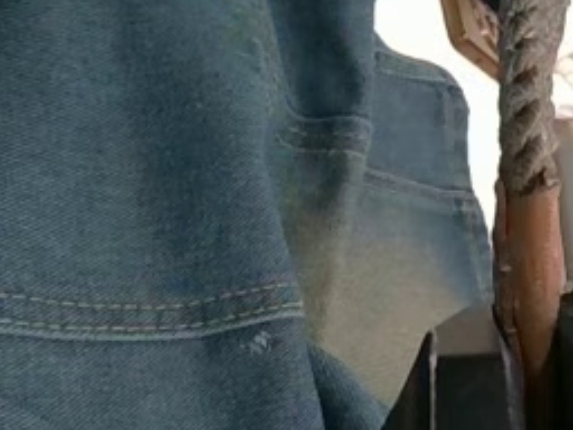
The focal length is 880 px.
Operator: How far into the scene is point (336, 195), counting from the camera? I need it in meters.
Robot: Approx. 0.31 meters
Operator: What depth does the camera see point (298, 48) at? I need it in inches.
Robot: Approx. 12 inches
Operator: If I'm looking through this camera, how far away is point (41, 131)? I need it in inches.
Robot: Approx. 9 inches
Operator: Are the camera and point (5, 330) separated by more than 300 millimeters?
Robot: No
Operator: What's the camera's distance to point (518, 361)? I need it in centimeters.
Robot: Approx. 8 centimeters
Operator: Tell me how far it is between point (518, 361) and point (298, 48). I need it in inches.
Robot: Approx. 10 inches
